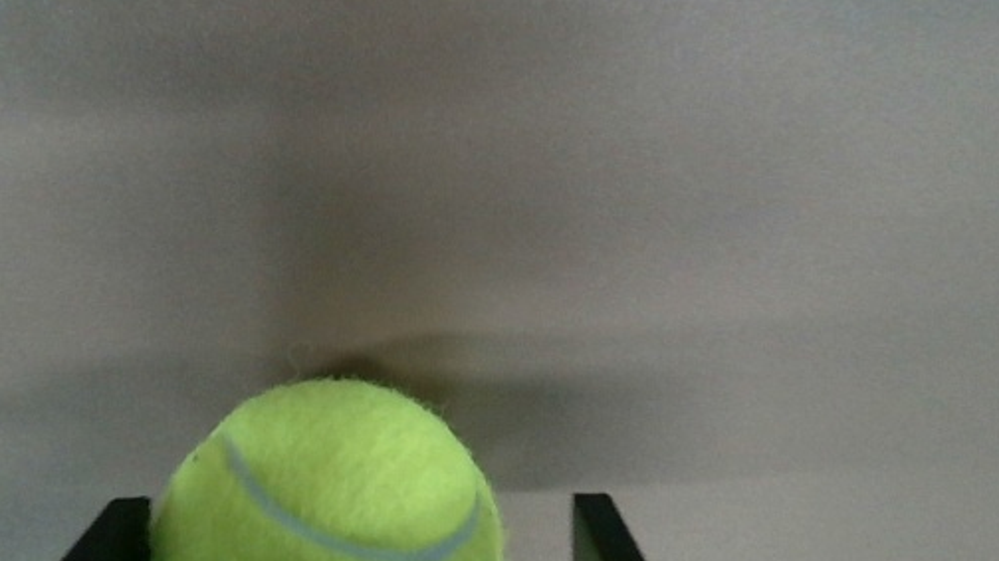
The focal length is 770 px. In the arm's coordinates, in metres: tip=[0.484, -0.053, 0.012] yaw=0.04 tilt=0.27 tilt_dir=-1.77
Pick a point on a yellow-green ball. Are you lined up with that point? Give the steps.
Yellow-green ball: at (328, 560)
Where the gripper would land: (362, 514)
Error right in the image: about -0.001 m
Error up in the image: about 0.019 m (as if seen from straight overhead; perspective puts the point's pixel below the landing spot)
Image right, in the arm's axes = (cos(yaw), sin(yaw)) = (cos(0.04), sin(0.04)) = (0.999, 0.040)
Image up, in the arm's axes = (-sin(yaw), cos(yaw)) = (-0.040, 0.999)
Move = error right * image right + error up * image up = -0.001 * (0.999, 0.040) + 0.019 * (-0.040, 0.999) = (-0.002, 0.019) m
Goal = tip + move = (0.484, -0.053) + (-0.002, 0.019) = (0.482, -0.034) m
Length of the move = sqrt((-0.002)^2 + 0.019^2) = 0.019 m
Lined up (within 0.02 m)? 0.019 < 0.02, so yes
